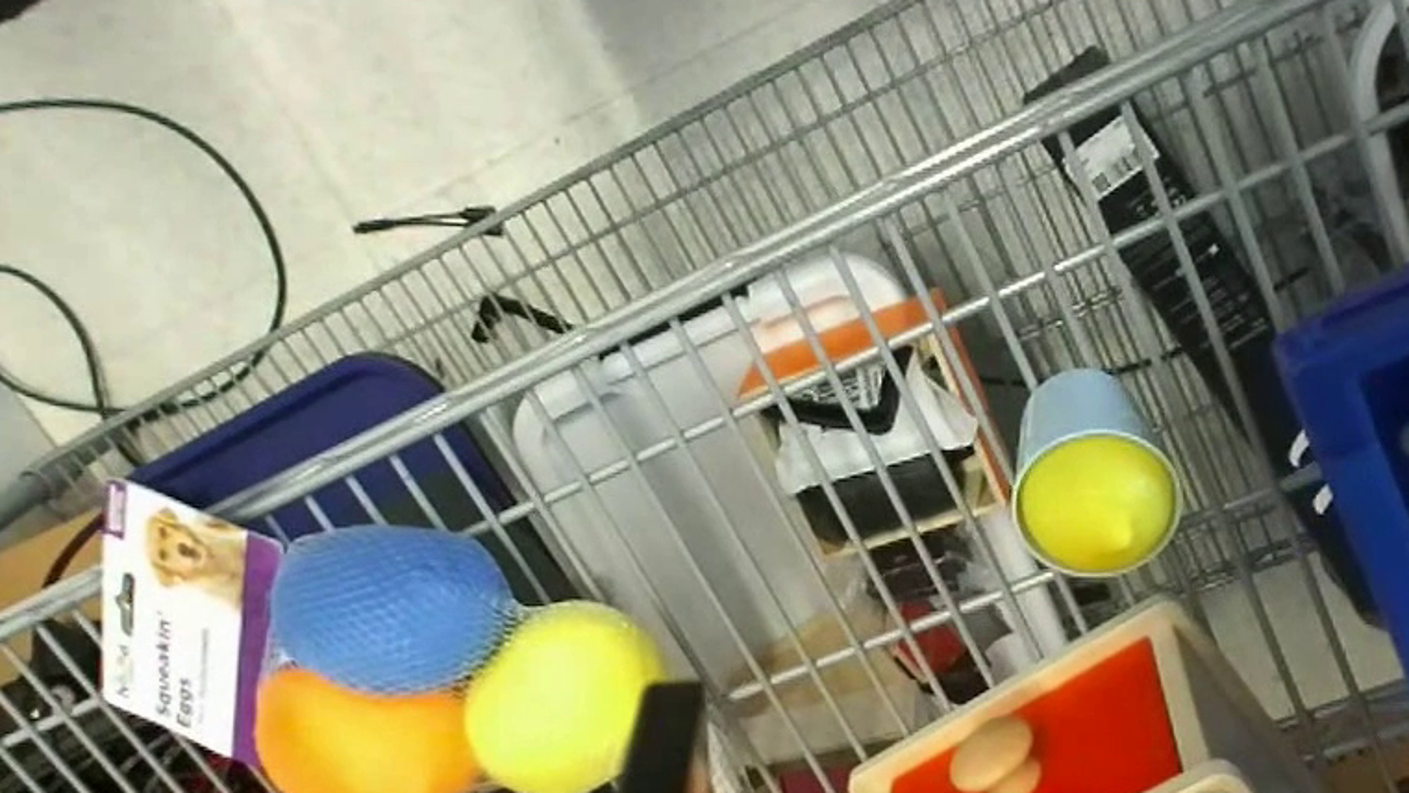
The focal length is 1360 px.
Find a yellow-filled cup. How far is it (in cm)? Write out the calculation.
Location: (1095, 503)
Endpoints: (1017, 473), (1176, 473)
Span in pixels = 1176 − 1017 = 159 px
Actual span ≈ 4.6 cm
Depth = focal length × actual span / span in pixels = 1360 × 4.6 / 159 = 39.3 cm
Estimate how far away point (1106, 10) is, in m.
0.978
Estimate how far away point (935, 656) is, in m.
0.954
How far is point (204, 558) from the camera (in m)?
0.502
